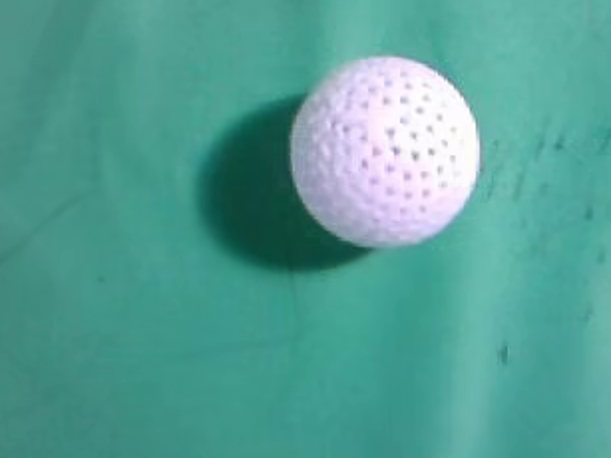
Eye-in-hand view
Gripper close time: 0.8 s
how much deeper in the frame is point [289, 44] than point [393, 68]
Use a full sentence.
=> How much farther point [289, 44] is than point [393, 68] from the camera: 3.3 cm.
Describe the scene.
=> A single white, dimpled ball sits on a green surface, seen from above. It casts a dark shadow to its left. The surface has some faint lines and small dark marks.
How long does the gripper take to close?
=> The gripper takes 0.8 s to close.
What's the camera depth reading for point [184, 94]? Use a full sentence.
=> The depth of point [184, 94] is 23.3 cm.
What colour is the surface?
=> Green
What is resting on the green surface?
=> A white dimpled ball
Please report the distance between the lens and the ball at [387, 150]. Use a full sentence.
=> The ball at [387, 150] sits 19.2 cm from the camera.
